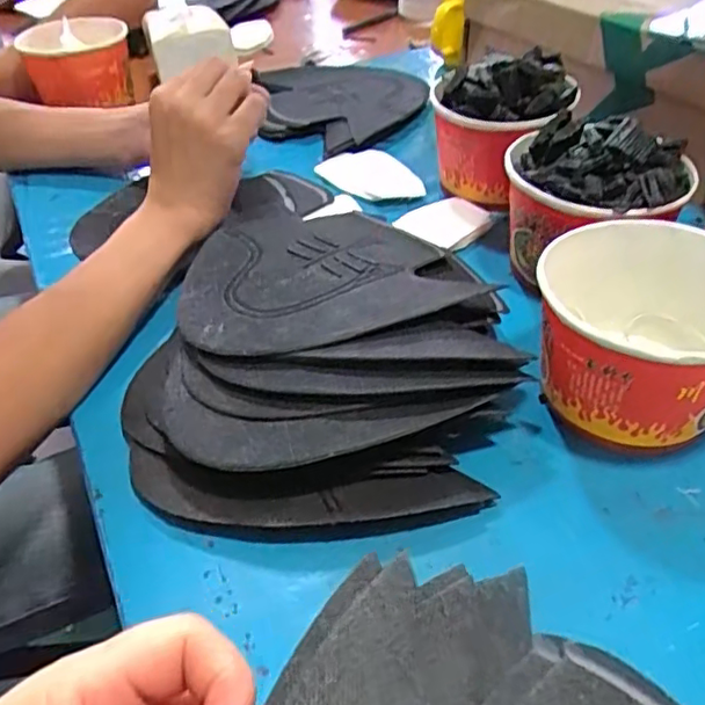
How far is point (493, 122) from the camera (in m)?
0.524
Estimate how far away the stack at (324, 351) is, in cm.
41.6
